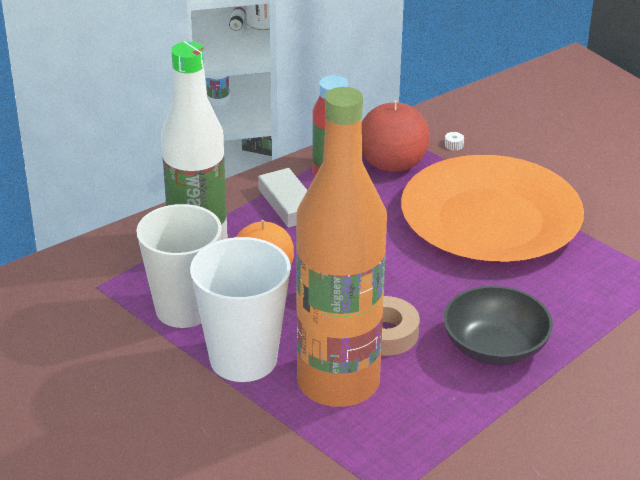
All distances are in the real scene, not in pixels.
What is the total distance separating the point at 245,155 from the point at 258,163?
40 mm

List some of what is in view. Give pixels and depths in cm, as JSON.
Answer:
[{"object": "bowl", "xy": [497, 324], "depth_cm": 138.3}, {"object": "plate", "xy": [492, 208], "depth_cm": 153.3}]

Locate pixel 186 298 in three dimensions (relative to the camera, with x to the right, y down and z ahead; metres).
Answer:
(-0.125, 0.055, 1.355)

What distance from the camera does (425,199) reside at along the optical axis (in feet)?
5.028

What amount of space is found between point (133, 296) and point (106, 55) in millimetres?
1166

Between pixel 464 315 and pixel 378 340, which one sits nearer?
pixel 378 340

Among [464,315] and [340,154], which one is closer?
[340,154]

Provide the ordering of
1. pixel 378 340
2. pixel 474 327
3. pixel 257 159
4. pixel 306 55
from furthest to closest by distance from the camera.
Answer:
pixel 257 159 > pixel 306 55 > pixel 474 327 > pixel 378 340

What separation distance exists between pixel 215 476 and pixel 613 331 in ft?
1.362

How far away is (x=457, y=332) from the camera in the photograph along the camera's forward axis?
1.363 m

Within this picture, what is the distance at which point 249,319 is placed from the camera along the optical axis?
1.265 m

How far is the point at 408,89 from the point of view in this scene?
11.487 feet

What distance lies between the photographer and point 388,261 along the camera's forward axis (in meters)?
1.466

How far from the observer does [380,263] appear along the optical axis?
48.16 inches

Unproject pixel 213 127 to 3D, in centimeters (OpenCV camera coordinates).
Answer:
(-10.2, -10.7, 138.2)

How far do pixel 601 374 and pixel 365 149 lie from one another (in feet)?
1.257

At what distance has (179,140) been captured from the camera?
4.509 ft

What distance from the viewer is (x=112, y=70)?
2522mm
